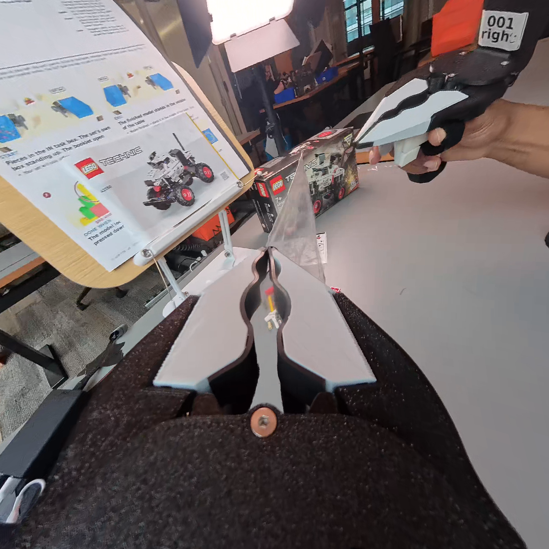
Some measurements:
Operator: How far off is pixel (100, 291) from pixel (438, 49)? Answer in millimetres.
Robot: 3657 mm
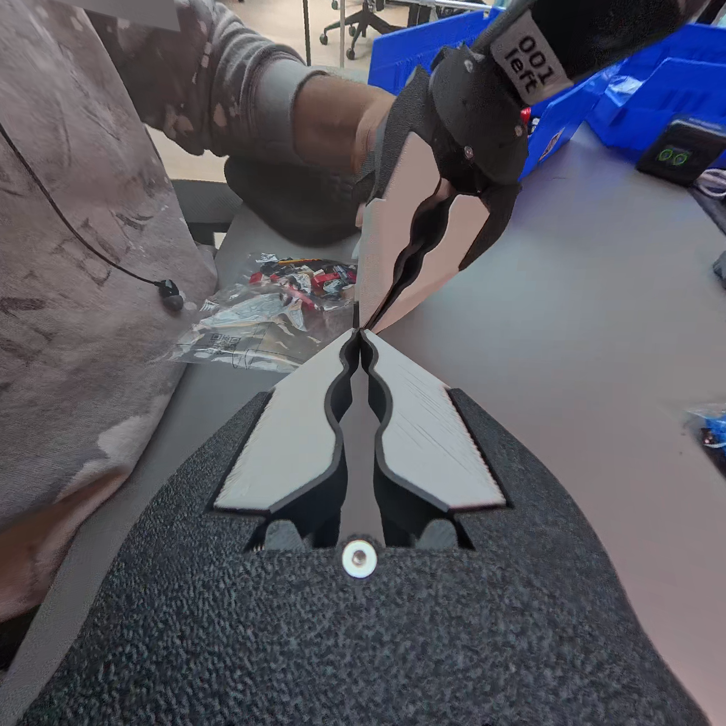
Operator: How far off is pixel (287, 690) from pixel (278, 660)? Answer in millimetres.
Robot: 3 mm
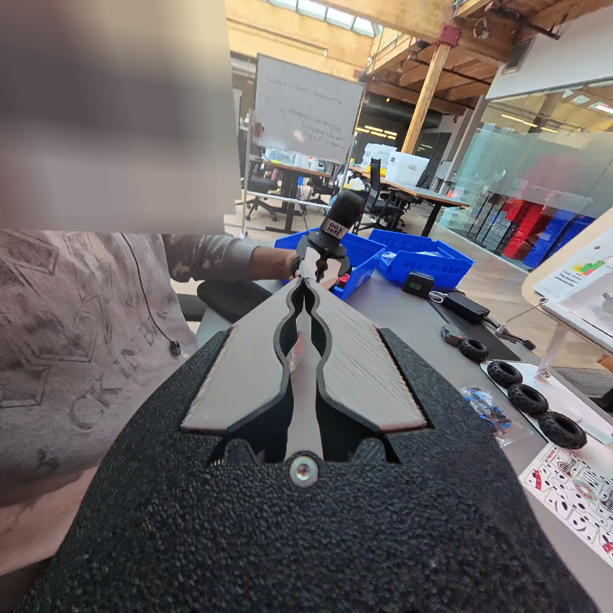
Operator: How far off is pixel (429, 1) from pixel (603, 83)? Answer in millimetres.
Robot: 2864 mm
